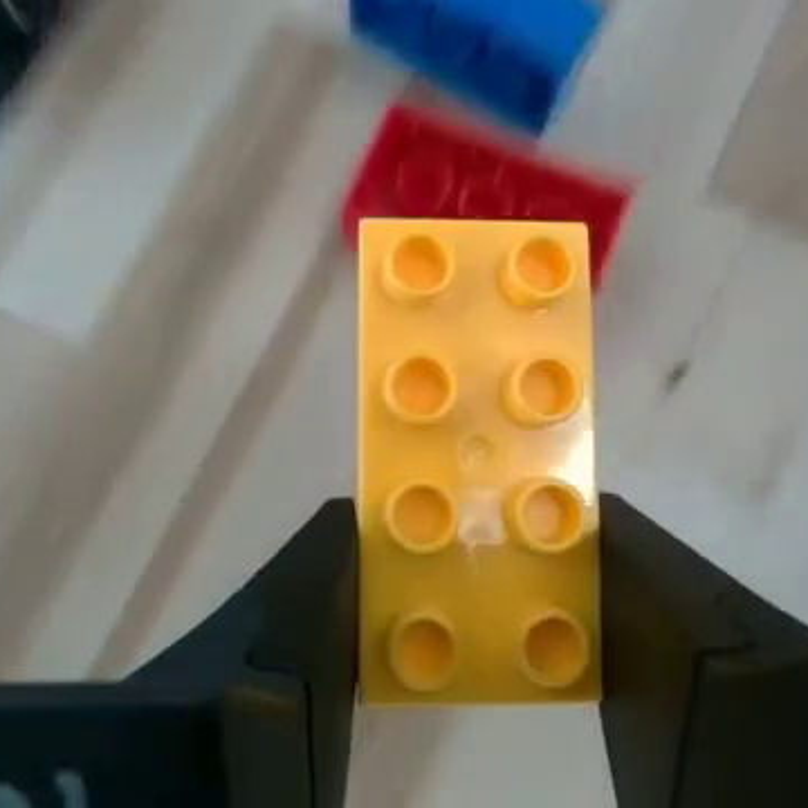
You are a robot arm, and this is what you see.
Query: If a scanner read this picture from top to bottom, which of the red block at pixel (441,171) or the blue block at pixel (499,48) would get scanned last?
Result: the red block
Query: If you set aside whichever of the blue block at pixel (499,48) and the small yellow-orange studded plastic brick at pixel (481,631) is farther from the camera, is the blue block at pixel (499,48) what remains?
Result: no
